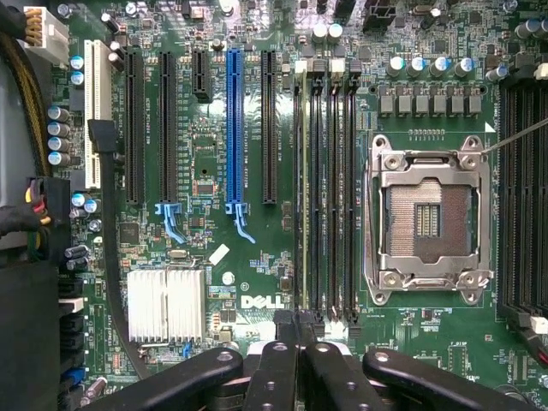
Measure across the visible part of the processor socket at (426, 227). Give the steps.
True span ≈ 8.3 cm
Edges: (425, 150), (428, 289)
Span in pixels = √((428 − 425)² + (289 − 150)²) = 139 px
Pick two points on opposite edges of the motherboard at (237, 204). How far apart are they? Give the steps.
True span ≈ 26.1 cm
Edges: (72, 204), (506, 204)
Span in pixels = 506 − 72 = 434 px
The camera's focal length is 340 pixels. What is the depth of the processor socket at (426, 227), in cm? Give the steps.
Distance = focal length × true span / span in pixels = 340 × 8.3 / 139 = 20.3 cm
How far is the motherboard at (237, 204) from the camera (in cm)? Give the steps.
Distance = focal length × true span / span in pixels = 340 × 26.1 / 434 = 20.4 cm
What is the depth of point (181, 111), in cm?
20.6
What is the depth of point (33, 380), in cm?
16.6
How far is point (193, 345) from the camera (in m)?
0.207
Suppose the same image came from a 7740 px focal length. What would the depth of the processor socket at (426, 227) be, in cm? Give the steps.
Distance = focal length × true span / span in pixels = 7740 × 8.3 / 139 = 462.2 cm
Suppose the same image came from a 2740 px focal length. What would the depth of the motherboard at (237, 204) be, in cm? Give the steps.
Distance = focal length × true span / span in pixels = 2740 × 26.1 / 434 = 164.8 cm
